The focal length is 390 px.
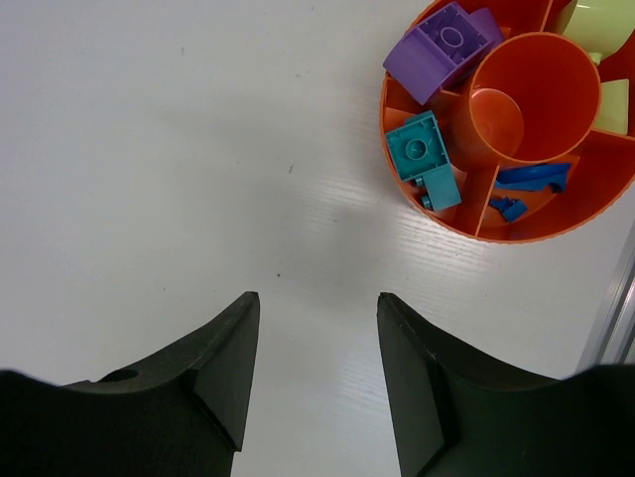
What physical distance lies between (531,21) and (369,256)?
192 mm

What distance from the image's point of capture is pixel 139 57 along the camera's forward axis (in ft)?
1.078

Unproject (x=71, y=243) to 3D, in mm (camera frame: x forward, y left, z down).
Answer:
(357, 234, 1)

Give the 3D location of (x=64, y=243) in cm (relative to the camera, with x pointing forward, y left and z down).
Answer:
(35.8, 24.1, 0.1)

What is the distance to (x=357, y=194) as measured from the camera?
1.051 ft

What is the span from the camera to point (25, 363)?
14.88 inches

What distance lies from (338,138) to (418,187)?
0.084 m

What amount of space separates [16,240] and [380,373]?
359 millimetres

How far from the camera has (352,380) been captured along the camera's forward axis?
340mm

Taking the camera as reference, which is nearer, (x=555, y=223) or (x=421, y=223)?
(x=555, y=223)

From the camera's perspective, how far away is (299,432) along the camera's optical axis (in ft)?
1.156

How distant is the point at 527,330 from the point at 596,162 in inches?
5.56

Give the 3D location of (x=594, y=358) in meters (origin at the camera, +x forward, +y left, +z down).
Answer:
(0.317, -0.222, 0.094)

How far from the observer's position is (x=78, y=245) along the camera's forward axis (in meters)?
0.356

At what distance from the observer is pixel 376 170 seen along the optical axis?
316 millimetres

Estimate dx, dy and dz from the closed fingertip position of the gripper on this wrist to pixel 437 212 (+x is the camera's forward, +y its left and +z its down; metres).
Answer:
(0.127, -0.082, -0.044)

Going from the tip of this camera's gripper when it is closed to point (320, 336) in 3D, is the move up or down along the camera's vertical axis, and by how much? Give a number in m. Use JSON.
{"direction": "down", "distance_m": 0.059}

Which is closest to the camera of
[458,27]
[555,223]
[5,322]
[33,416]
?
[33,416]

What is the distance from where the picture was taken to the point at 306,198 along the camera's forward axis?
1.069 ft

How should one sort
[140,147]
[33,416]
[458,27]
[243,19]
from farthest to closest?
1. [140,147]
2. [243,19]
3. [458,27]
4. [33,416]

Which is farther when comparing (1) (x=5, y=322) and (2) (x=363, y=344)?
(1) (x=5, y=322)

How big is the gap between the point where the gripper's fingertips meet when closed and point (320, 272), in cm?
18.3

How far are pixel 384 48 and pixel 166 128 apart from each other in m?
0.193

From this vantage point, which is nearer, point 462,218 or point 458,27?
point 458,27

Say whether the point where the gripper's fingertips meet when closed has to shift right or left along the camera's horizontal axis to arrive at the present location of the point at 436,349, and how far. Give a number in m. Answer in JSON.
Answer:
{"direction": "right", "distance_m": 0.028}

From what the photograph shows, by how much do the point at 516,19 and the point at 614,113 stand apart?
83 mm

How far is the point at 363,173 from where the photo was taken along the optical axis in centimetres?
31.8
